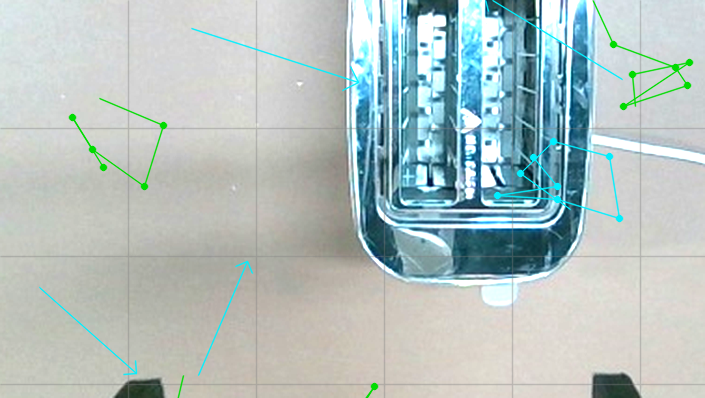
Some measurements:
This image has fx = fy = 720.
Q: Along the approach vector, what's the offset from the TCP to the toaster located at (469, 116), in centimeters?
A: 29.7 cm
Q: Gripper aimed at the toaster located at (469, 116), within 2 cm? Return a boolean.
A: false
